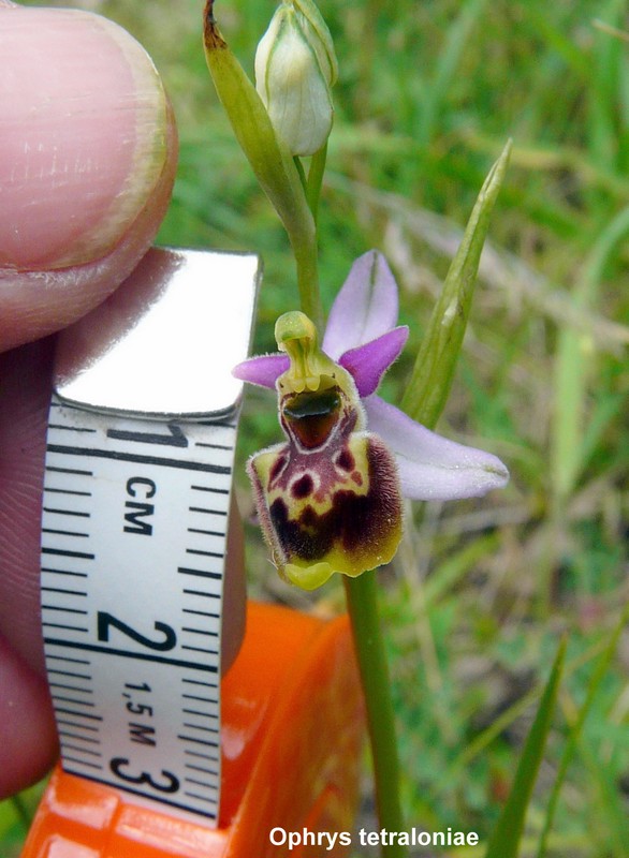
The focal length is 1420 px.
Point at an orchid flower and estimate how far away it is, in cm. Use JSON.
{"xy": [349, 438], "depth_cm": 7.4}
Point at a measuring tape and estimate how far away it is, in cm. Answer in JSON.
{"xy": [144, 524], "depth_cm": 7.0}
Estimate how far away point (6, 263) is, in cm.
7.2
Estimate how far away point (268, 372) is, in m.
0.07
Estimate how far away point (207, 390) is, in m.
0.07
